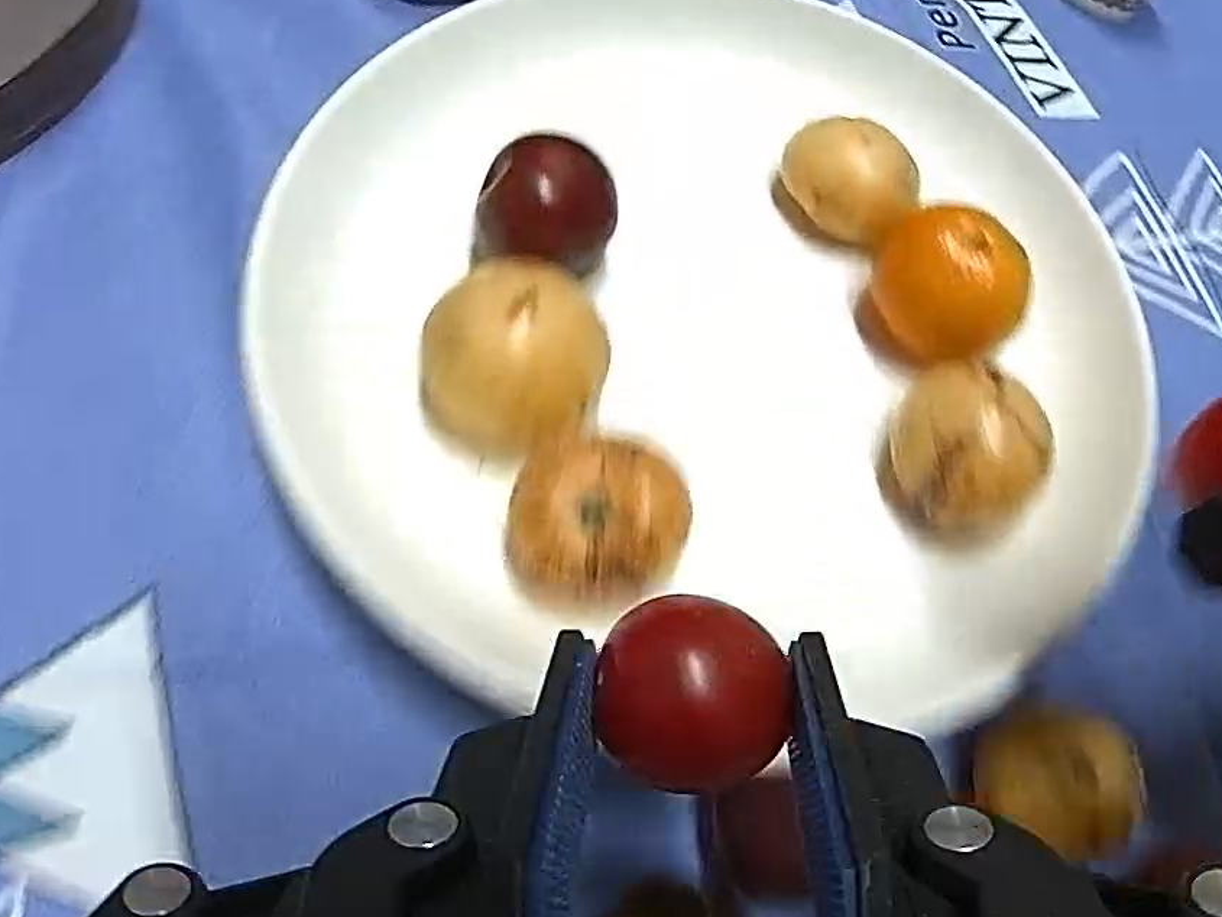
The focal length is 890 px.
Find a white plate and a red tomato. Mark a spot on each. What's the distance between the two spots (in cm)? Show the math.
White plate: at (398, 142), depth: about 24.7 cm
Red tomato: at (693, 692), depth: about 10.8 cm
Difference in the image plane: about 14.9 cm
Depth difference = 24.7 - 10.8 = 13.9 cm
Straight-line distance = sqrt(difference in the image plane^2 + depth difference^2) = sqrt(14.9^2 + 13.9^2) = 20.4 cm
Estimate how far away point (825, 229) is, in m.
0.269
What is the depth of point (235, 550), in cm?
20.7
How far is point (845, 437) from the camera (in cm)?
24.6
